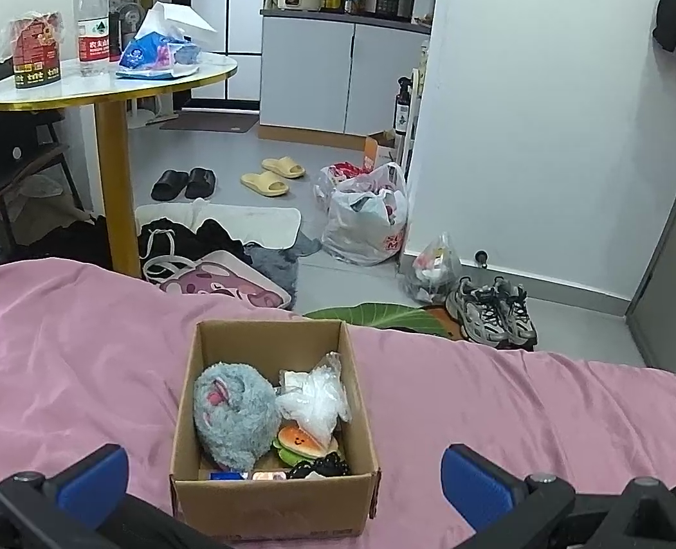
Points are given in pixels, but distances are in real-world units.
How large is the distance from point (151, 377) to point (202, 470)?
0.151 metres

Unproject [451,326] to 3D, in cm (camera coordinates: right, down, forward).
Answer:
(33.9, 14.7, 139.0)

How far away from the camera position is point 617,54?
1.153 metres

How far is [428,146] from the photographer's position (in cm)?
143.6

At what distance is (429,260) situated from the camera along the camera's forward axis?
1.453 meters

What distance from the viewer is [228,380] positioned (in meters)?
0.413

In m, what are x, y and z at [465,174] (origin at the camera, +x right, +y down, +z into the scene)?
(0.405, -0.320, 1.458)

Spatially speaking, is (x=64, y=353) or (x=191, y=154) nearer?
(x=64, y=353)

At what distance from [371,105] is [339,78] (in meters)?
0.221

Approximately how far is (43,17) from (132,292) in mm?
582

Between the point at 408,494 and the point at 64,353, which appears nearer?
the point at 408,494

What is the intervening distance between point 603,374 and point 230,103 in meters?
2.929

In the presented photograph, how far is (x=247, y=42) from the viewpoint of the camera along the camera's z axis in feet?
9.100

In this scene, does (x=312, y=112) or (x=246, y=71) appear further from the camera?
(x=246, y=71)

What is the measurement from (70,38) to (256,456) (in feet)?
2.967

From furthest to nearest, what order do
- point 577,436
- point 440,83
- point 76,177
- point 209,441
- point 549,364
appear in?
point 76,177
point 440,83
point 549,364
point 577,436
point 209,441

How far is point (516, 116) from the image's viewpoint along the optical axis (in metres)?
1.338

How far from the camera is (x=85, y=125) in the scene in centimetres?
144.6

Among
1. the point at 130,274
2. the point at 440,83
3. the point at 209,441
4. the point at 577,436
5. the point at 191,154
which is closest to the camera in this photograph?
the point at 209,441

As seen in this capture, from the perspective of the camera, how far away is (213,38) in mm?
813

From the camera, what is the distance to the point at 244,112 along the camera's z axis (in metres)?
2.995

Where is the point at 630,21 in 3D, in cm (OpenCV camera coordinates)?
(88.2, -77.8, 108.4)

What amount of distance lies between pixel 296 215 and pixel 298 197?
0.610 feet
